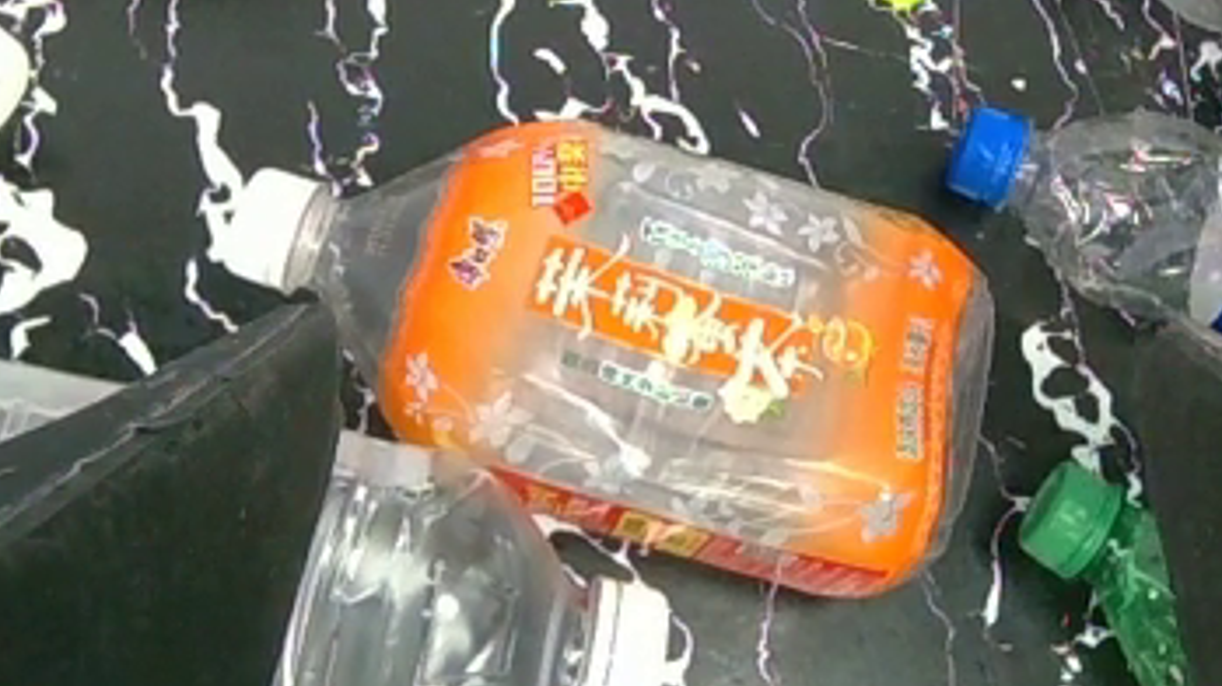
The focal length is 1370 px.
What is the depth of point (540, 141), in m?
0.357
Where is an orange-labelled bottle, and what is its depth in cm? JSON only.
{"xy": [656, 344], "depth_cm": 33.9}
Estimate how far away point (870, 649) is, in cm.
39.3
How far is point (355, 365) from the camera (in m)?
0.374
